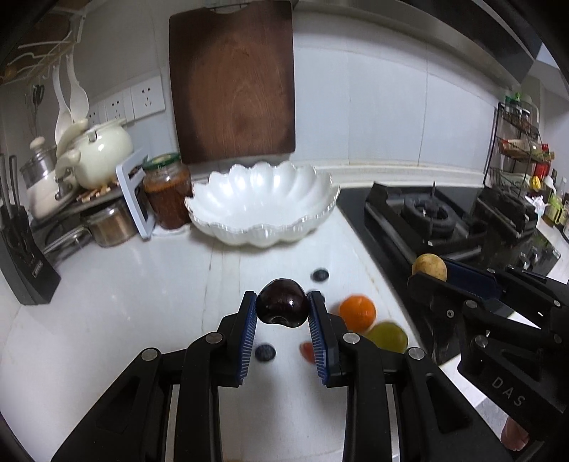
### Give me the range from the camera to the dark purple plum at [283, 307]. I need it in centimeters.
Approximately 10.8 cm.

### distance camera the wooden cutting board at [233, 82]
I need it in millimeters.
361 mm, roughly.

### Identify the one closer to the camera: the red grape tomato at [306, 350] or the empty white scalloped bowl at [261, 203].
Pretty sure it's the red grape tomato.

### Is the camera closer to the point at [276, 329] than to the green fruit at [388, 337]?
no

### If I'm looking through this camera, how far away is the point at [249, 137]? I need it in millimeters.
About 443 mm from the camera.

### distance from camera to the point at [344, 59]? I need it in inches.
14.5 in, roughly.

